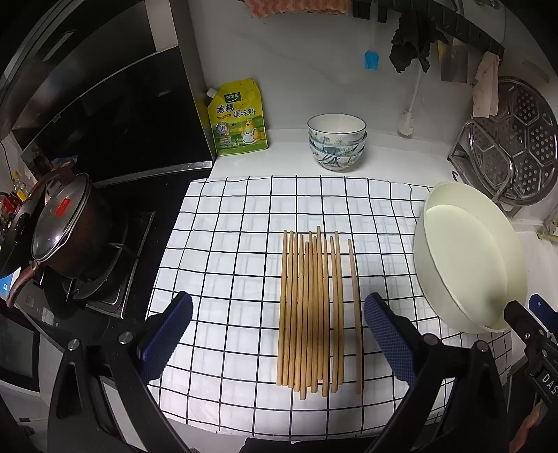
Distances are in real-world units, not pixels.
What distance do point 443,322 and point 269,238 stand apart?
1.089 feet

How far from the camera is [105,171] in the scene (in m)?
0.470

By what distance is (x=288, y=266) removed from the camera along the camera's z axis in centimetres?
32.3

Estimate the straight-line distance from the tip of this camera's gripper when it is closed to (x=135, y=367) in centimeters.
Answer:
9.5

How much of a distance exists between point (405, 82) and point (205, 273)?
1.892 feet

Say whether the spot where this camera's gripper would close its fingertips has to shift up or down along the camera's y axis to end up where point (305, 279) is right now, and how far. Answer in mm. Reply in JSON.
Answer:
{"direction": "down", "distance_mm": 33}

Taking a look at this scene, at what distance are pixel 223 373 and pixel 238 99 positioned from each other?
521mm

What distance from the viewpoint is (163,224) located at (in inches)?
15.36

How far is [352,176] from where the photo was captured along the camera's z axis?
1.401 ft

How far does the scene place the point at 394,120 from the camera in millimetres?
424

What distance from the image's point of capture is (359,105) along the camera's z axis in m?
0.410

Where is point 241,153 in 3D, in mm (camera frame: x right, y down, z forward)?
(-90, -196, 492)

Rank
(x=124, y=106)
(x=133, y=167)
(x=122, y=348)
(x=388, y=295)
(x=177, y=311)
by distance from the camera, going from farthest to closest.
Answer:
1. (x=133, y=167)
2. (x=124, y=106)
3. (x=388, y=295)
4. (x=177, y=311)
5. (x=122, y=348)

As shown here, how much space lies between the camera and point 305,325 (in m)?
0.273

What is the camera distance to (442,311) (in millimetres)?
230

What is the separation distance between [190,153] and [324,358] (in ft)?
1.612

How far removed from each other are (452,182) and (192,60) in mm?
564

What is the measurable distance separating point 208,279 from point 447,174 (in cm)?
63.3

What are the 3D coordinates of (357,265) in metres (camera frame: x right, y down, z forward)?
(0.124, 0.049, 0.318)

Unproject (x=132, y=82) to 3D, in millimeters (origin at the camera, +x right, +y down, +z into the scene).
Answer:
(-296, -306, 271)

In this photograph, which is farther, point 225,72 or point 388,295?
point 225,72

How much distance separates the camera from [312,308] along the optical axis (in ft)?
0.933

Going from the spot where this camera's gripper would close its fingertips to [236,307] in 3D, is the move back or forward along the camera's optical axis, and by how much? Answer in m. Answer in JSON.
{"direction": "forward", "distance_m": 0.163}

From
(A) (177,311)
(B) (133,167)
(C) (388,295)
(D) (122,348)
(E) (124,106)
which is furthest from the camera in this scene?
(B) (133,167)

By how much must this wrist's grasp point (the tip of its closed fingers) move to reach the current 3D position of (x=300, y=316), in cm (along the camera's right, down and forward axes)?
(3.1, 8.0, 15.0)

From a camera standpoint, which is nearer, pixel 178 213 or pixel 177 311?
pixel 177 311

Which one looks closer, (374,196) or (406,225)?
(406,225)
